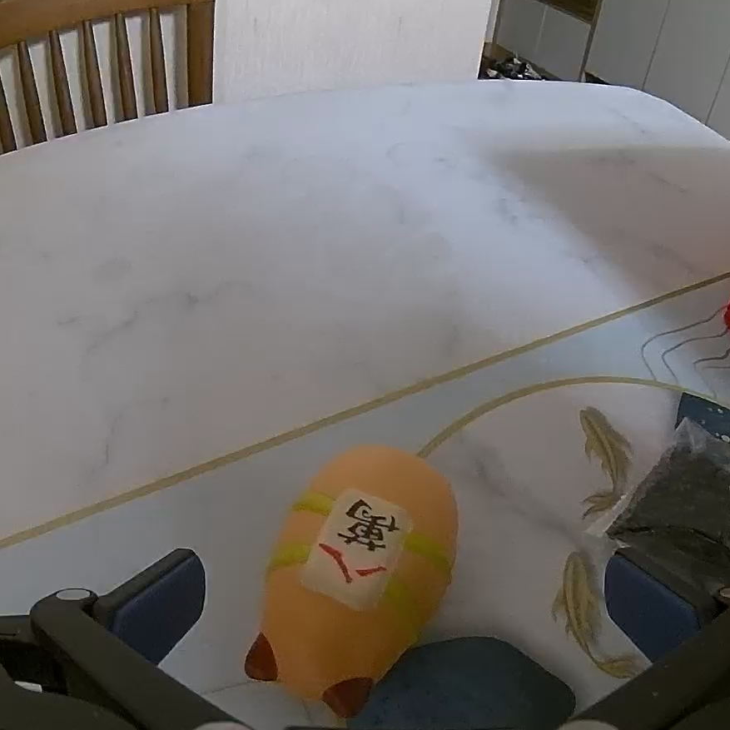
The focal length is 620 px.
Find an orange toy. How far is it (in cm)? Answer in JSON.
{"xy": [363, 551], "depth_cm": 14.8}
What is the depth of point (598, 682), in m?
0.177
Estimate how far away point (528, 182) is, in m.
0.377
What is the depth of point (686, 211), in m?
0.390
